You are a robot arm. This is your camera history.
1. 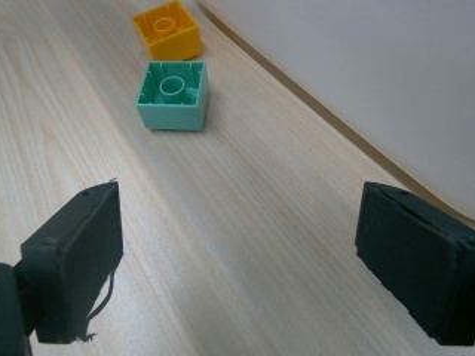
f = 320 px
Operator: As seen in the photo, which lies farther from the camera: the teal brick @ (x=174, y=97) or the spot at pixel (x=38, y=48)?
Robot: spot at pixel (x=38, y=48)
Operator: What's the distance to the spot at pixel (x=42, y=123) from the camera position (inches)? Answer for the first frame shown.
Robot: 7.1
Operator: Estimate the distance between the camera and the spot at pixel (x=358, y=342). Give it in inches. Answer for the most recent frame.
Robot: 4.9
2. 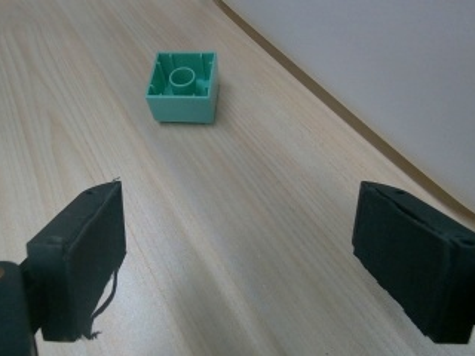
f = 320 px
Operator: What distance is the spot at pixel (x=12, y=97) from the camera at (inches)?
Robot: 7.3
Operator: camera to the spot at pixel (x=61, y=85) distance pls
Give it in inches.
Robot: 7.4
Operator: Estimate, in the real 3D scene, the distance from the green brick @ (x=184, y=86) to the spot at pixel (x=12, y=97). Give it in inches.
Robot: 4.6
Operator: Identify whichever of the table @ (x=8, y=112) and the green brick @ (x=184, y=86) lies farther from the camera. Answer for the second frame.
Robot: table
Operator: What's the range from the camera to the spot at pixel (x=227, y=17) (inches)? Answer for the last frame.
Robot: 8.4
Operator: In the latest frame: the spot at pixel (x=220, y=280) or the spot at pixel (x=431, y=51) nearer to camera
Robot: spot at pixel (x=431, y=51)
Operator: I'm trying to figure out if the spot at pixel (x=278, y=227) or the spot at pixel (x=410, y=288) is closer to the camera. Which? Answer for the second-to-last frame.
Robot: spot at pixel (x=410, y=288)
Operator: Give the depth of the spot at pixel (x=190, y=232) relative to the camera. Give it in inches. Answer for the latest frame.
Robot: 5.6
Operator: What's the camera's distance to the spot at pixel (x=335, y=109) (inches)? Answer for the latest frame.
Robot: 6.8
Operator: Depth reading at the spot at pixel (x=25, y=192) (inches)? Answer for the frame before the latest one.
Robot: 6.2
